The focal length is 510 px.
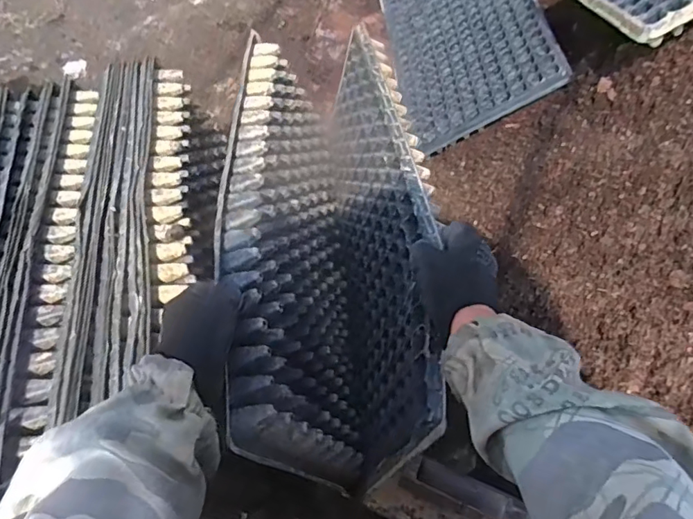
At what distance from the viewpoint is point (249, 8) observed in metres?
1.251

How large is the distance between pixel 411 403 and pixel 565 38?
2.398ft

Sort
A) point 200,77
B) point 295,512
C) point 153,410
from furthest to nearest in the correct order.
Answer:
point 200,77
point 295,512
point 153,410

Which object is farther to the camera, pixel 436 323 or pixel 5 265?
pixel 5 265

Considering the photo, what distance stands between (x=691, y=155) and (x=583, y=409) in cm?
47.8

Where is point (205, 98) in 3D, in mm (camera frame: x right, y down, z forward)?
(-302, -345, 1095)

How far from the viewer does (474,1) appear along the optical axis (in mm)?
991

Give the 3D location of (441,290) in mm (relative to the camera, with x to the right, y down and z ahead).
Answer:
(78, 25, 419)

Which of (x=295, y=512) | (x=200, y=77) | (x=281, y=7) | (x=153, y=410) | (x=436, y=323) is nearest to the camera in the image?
(x=153, y=410)

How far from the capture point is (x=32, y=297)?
50.3 cm

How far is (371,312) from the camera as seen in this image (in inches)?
24.02

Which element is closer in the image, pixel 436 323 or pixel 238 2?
pixel 436 323

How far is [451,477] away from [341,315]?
0.235 meters

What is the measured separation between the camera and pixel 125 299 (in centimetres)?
48.4

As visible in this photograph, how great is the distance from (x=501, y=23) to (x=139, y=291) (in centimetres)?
78.2

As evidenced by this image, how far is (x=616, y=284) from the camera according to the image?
0.610m

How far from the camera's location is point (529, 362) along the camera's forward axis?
1.099 ft

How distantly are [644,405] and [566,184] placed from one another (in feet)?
1.564

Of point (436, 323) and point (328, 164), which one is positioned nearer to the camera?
point (436, 323)

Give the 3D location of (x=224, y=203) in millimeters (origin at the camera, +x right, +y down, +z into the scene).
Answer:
(-124, -57, 519)

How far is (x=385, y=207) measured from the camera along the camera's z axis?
1.888 ft

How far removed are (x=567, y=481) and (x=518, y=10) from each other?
0.853 m

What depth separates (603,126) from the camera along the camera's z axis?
68.8cm
